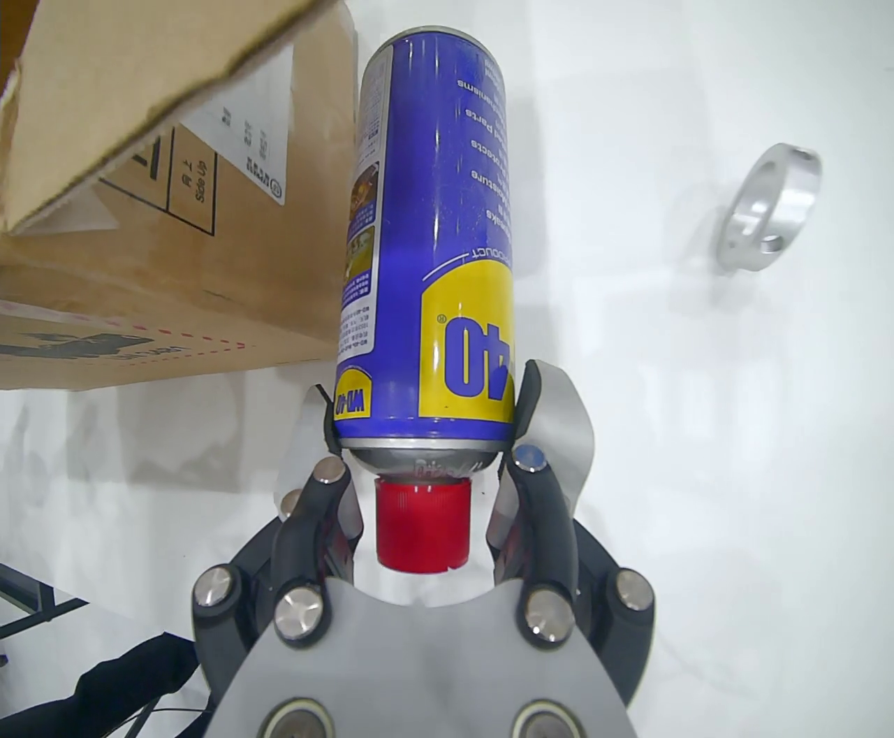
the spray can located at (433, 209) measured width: 54 millimeters
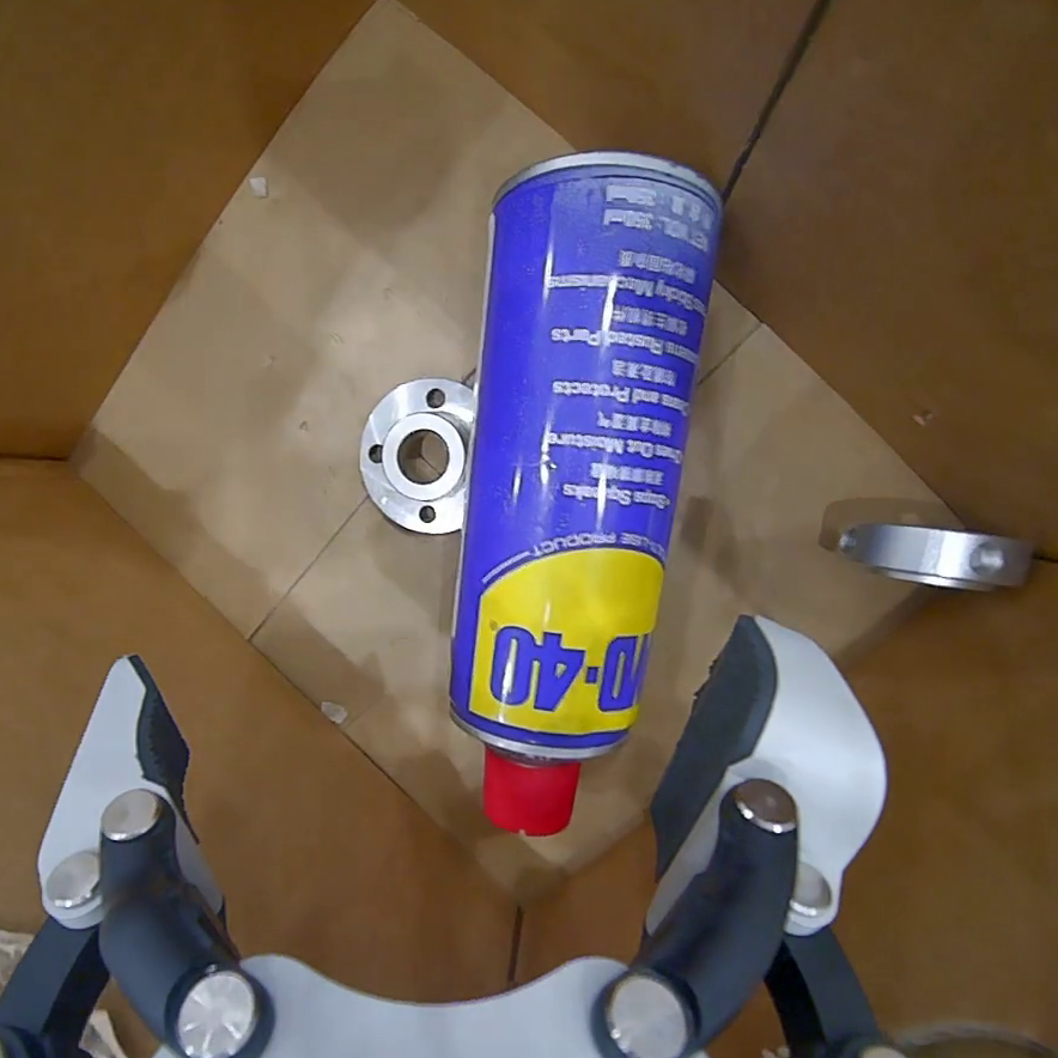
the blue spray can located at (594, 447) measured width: 60 millimeters
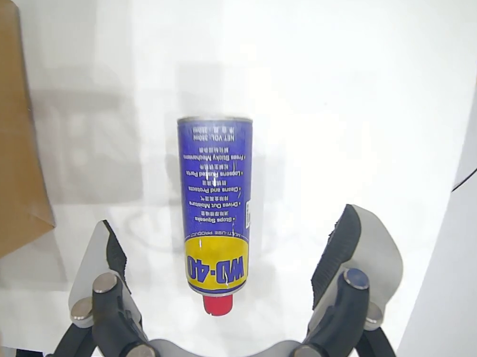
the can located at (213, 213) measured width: 61 millimeters
